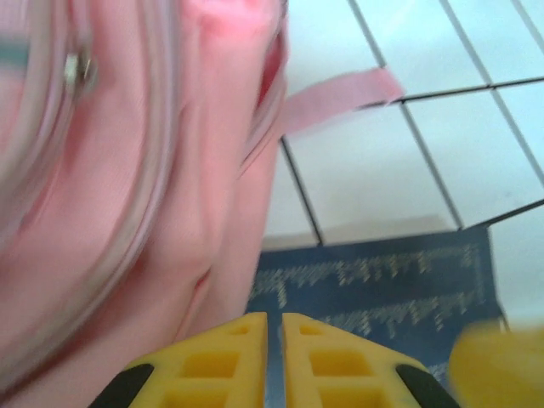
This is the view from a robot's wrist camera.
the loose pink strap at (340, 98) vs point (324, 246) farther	The loose pink strap at (340, 98).
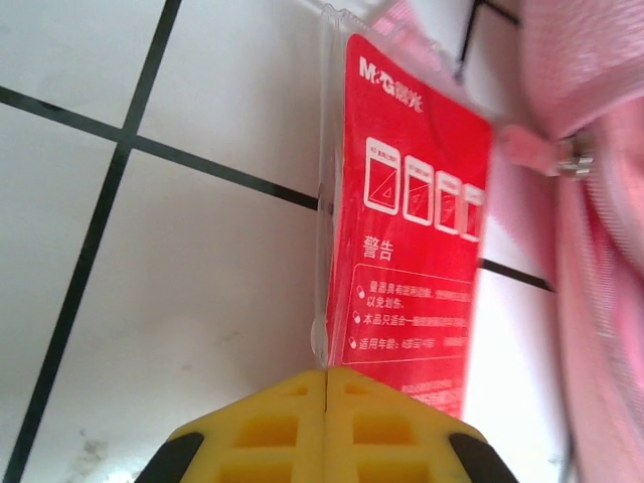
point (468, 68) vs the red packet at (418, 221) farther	Point (468, 68).
